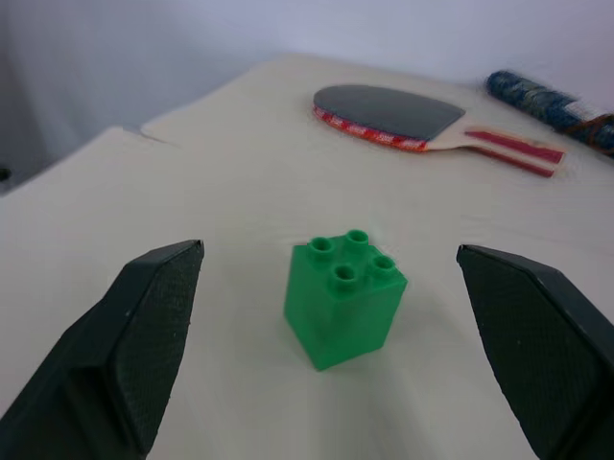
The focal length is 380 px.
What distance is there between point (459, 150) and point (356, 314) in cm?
27.2

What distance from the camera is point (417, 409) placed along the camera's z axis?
0.13 meters

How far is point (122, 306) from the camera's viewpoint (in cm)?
6.4

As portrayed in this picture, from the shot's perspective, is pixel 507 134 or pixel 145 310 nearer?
pixel 145 310

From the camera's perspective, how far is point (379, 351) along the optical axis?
149 mm

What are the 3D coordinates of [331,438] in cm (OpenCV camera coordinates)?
(0.8, 6.6, 11.9)

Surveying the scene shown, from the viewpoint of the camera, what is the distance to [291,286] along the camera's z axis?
0.15 m

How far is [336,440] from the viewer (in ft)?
0.39

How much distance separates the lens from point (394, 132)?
0.34 meters

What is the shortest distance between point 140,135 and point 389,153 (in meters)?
0.20

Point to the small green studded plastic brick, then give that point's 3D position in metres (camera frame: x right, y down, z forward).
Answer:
[342,300], at (0.011, 0.022, 0.121)

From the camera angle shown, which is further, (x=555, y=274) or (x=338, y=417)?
(x=338, y=417)

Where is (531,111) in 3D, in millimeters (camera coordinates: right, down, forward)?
(303, -162, 506)

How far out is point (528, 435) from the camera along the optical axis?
0.07 metres

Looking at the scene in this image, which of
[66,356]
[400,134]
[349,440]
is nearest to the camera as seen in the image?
[66,356]

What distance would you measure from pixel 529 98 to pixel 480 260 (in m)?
0.53

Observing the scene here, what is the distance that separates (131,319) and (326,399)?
8.8 cm

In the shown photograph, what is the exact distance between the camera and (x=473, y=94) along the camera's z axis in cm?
57.4
